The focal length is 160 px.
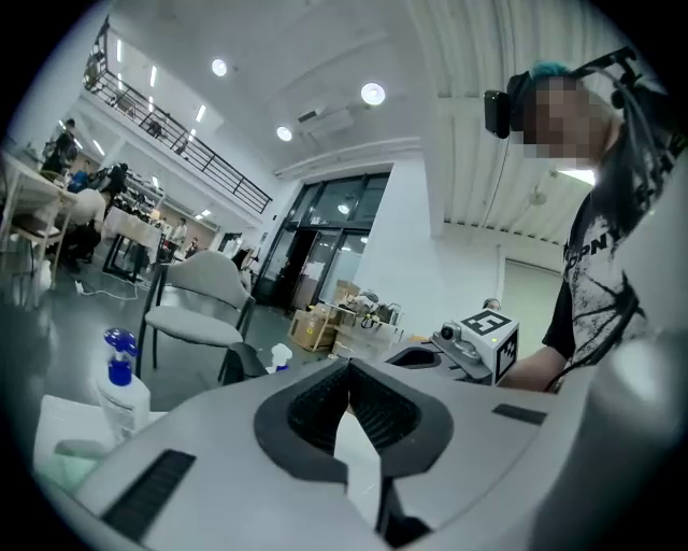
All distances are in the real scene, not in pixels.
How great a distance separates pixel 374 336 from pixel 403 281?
3.267 ft

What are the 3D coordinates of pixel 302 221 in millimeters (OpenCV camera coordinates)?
(-1350, -1757, 4722)

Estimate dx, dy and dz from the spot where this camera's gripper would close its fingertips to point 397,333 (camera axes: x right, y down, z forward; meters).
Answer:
(0.649, 0.659, 1.898)

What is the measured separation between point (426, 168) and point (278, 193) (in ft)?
18.665

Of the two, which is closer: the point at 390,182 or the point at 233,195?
the point at 390,182

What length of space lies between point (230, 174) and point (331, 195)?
3497 millimetres

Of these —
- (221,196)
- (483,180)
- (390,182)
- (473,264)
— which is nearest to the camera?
(483,180)

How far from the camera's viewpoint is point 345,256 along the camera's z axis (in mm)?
3623

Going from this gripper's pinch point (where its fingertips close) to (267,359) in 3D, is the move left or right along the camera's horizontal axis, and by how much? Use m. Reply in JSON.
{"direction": "left", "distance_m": 0.807}

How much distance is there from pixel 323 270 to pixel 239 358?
355.2 cm

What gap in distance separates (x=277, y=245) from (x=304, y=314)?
269.4 centimetres

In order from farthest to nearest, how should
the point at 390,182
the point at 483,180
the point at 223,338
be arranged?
1. the point at 390,182
2. the point at 483,180
3. the point at 223,338

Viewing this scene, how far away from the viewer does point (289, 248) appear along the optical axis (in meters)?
4.464

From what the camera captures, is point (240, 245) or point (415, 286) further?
point (240, 245)

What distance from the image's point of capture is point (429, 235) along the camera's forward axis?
254.7 centimetres

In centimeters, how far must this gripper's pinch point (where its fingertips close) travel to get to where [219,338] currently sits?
71.0

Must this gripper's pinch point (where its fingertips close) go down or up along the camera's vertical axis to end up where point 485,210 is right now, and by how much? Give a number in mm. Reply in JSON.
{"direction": "up", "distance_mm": 1005}

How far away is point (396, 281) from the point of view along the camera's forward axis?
2582 millimetres

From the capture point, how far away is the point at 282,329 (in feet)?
8.617

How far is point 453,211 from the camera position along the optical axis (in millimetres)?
2106

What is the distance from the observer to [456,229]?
7.628 ft

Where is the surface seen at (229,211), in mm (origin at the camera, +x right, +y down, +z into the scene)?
(-3926, -2249, 4527)

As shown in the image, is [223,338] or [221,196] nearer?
[223,338]

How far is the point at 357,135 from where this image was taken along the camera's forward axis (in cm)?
360.4

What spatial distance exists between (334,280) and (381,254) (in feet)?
3.982

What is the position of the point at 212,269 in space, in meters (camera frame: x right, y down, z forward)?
(-0.807, -0.054, 0.812)

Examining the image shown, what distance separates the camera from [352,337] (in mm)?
2399
